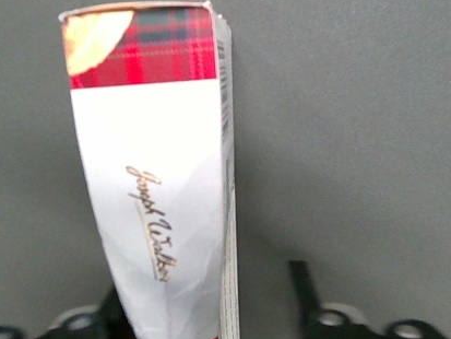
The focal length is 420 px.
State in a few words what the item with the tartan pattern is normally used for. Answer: Packaging food
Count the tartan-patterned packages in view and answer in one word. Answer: One
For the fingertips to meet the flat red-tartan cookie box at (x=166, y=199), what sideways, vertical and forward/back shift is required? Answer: left 0.7 cm, up 4.7 cm, back 5.3 cm
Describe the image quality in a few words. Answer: Slightly soft and grainy
